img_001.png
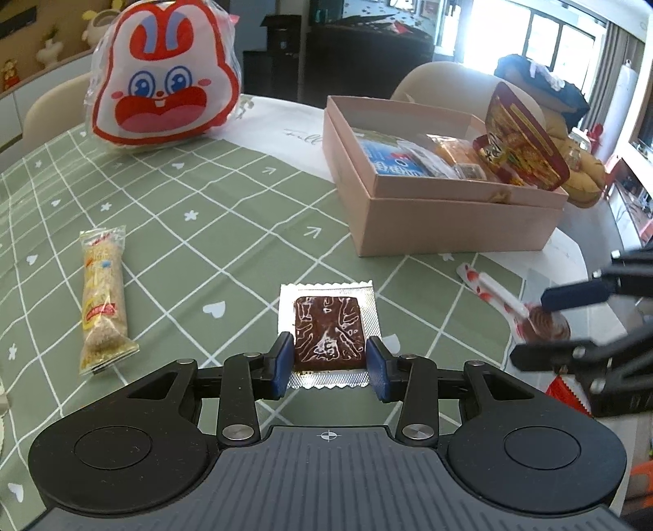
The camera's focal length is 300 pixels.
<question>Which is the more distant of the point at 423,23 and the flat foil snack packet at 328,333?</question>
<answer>the point at 423,23</answer>
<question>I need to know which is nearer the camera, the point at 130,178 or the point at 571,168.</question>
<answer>the point at 130,178</answer>
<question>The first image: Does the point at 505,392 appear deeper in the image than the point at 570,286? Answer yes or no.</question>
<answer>no</answer>
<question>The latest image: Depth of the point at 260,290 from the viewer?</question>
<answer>approximately 19.4 centimetres</answer>
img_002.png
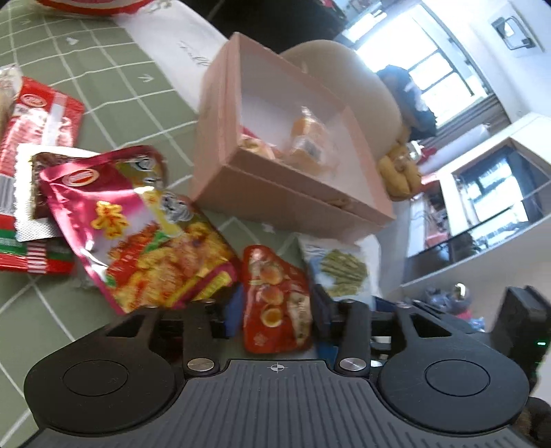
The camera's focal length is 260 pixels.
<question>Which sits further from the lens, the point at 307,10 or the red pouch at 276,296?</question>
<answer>the point at 307,10</answer>
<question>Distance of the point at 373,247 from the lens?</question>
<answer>approximately 35.2 centimetres</answer>
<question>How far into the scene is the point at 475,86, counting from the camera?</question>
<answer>approximately 265.7 centimetres</answer>
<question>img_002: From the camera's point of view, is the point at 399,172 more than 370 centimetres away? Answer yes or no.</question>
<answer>no</answer>
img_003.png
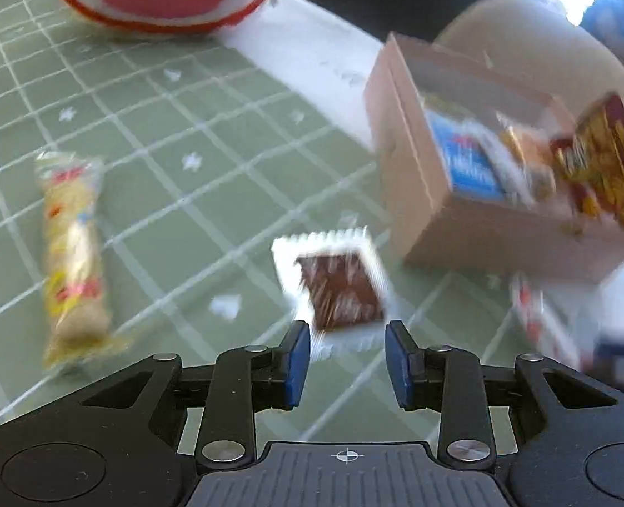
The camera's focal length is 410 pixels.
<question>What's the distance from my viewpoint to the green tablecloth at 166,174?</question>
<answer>approximately 24.9 centimetres</answer>
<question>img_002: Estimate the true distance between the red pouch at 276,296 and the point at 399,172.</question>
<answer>approximately 195.0 centimetres</answer>
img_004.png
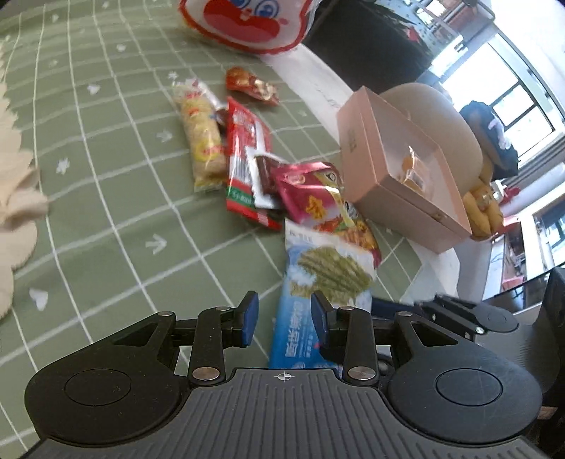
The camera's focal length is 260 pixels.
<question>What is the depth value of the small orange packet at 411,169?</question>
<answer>approximately 34.6 centimetres</answer>
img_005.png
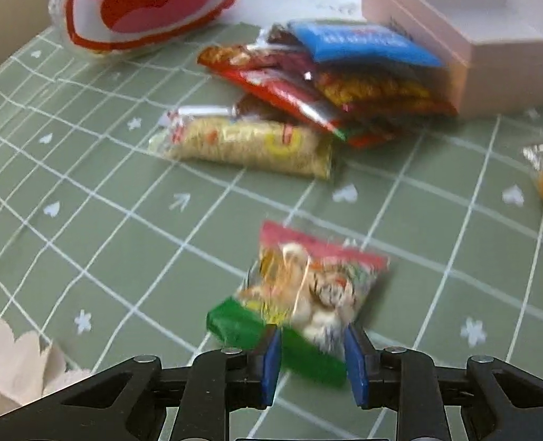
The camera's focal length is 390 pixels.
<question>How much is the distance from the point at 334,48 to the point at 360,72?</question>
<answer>approximately 2.8 centimetres</answer>
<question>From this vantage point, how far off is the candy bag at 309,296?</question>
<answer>approximately 17.9 centimetres</answer>
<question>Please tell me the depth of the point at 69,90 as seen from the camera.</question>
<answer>approximately 38.4 centimetres</answer>
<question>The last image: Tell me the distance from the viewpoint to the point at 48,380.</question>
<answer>approximately 18.7 centimetres</answer>
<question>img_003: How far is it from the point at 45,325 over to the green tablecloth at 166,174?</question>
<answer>approximately 12.2 centimetres</answer>
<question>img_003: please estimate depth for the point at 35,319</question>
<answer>approximately 17.2 centimetres</answer>
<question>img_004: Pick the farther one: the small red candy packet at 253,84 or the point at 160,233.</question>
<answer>the small red candy packet at 253,84</answer>
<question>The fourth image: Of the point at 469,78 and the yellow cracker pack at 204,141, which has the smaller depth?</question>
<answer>the yellow cracker pack at 204,141</answer>
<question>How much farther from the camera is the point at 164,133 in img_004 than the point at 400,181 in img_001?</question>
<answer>3.5 centimetres</answer>
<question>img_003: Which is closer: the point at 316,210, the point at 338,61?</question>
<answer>the point at 316,210</answer>
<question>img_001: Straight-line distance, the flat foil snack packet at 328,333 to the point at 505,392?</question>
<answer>approximately 10.2 centimetres</answer>
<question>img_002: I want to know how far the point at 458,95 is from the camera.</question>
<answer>approximately 304.0 centimetres</answer>
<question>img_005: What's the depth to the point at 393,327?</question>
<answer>approximately 18.2 centimetres</answer>
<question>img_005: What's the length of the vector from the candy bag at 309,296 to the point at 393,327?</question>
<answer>approximately 4.6 centimetres</answer>
